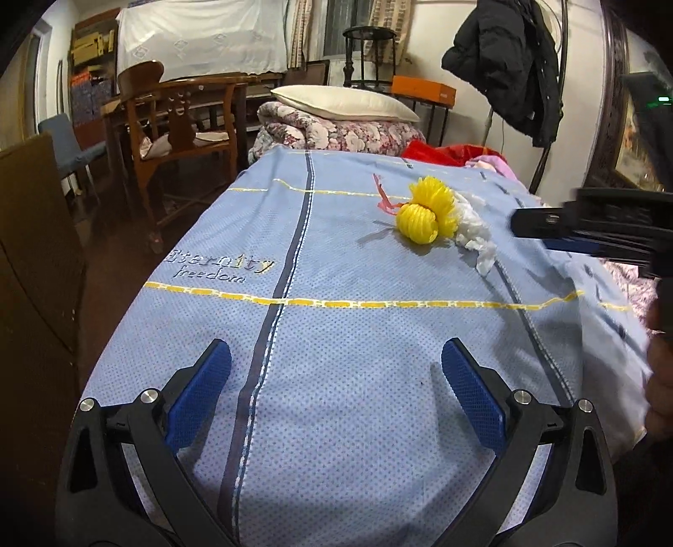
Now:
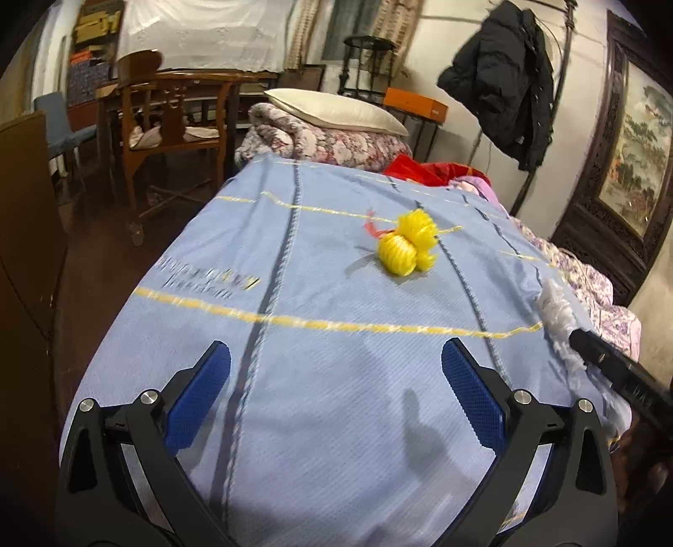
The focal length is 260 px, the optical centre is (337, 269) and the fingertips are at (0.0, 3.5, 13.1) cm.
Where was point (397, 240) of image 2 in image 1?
[413, 208]
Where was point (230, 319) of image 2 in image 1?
[243, 304]
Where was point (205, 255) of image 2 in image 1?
[216, 244]
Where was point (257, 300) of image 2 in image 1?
[272, 283]
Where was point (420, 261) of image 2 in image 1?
[442, 227]
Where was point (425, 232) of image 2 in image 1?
[439, 194]
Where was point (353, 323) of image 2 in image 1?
[376, 301]
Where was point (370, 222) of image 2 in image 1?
[387, 197]
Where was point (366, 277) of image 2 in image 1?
[387, 252]
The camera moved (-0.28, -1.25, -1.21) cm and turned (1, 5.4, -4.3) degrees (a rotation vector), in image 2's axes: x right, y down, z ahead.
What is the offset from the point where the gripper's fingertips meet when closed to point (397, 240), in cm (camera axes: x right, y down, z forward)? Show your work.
In image 1: (413, 208)
Lens distortion: too large to triangulate
Estimated depth ~ 20.6 cm
Right of the camera = (x - centre x) * depth / focal length = (397 - 337) * 20.6 / 260 = 4.8 cm
Down from the camera = (y - centre y) * depth / focal length = (240 - 269) * 20.6 / 260 = -2.3 cm
From the fingertips = (right, down, depth) - fingertips = (4.8, -2.3, 20.6) - (0.0, 3.5, 13.1) = (4.8, -5.8, 7.5) cm
Between the fingers? no
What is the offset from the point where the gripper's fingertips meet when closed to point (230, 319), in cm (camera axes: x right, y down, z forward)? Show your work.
In image 1: (243, 304)
Lens distortion: too large to triangulate
Estimated depth ~ 14.8 cm
Right of the camera ~ -6.6 cm
Down from the camera ~ 3.1 cm
From the fingertips = (right, down, depth) - fingertips = (-6.6, 3.1, 14.8) - (0.0, 3.5, 13.1) = (-6.6, -0.4, 1.7) cm
Between the fingers? no
